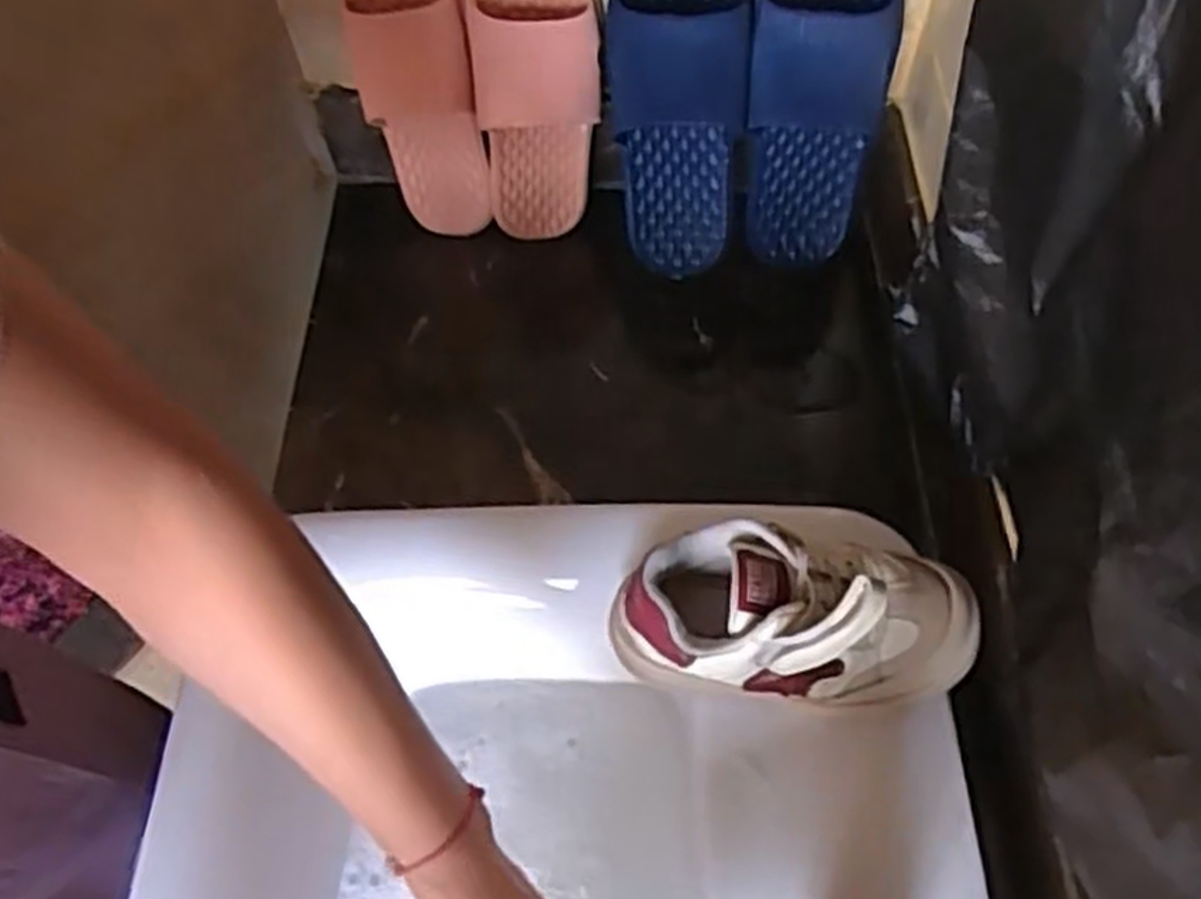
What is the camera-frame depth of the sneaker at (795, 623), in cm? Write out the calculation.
Opposite edges: (618, 588), (980, 640)
True size across the line of sight: about 19.6 cm
Size in pixels = sqrt((980 - 618)^2 + (640 - 588)^2) = 366 px
Focal length: about 990 px
Depth = focal length * true size / size in pixels = 990 * 19.6 / 366 = 53.0 cm
